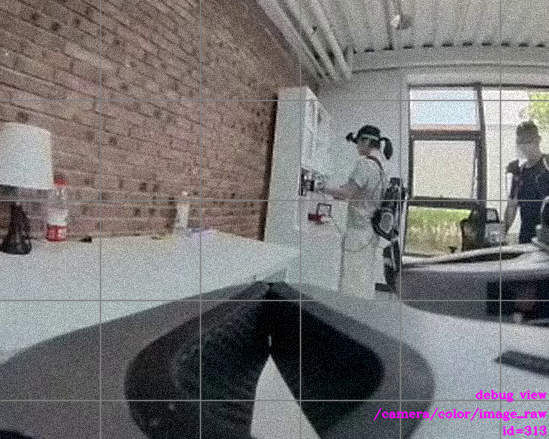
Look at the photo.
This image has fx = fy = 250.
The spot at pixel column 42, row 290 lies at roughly 415 millimetres from the camera.
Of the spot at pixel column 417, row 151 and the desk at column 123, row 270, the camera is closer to the desk at column 123, row 270.
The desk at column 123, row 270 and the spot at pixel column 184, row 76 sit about 1013 millimetres from each other.
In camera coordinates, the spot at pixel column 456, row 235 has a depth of 2781 millimetres.
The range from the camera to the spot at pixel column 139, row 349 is 61 millimetres.
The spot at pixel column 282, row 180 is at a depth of 1947 millimetres.
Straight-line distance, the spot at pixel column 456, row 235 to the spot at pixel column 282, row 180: 2361 millimetres.
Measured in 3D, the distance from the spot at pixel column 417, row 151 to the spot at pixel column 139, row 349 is 3476 millimetres.
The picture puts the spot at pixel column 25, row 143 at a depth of 464 millimetres.
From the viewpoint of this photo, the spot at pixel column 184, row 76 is 1127 millimetres away.
